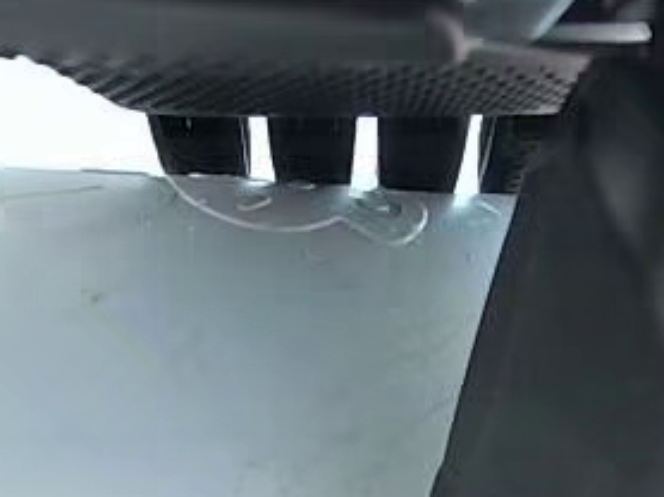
1. Guess how far the surface at 299,440 is from the lens. Round it. Say it as you would aloud.
Eight centimetres
2. From this vantage point, how far off is the surface at 517,127? Round it. Say it as you would aloud.
Ten centimetres
3. Is the gap between the camera and the surface at 39,297 smaller than 10 centimetres?
Yes
4. What depth does the camera see the surface at 192,228 at? Round it. Say it as you would aloud.
Nine centimetres
5. Is the surface at 80,414 nearer than 12 centimetres to the camera or not?
Yes
6. Please verify whether the lens is less than 3 centimetres from the surface at 268,70.
No
7. What's the range from the camera to the surface at 426,278? Round it. Say it as you would aloud.
Nine centimetres
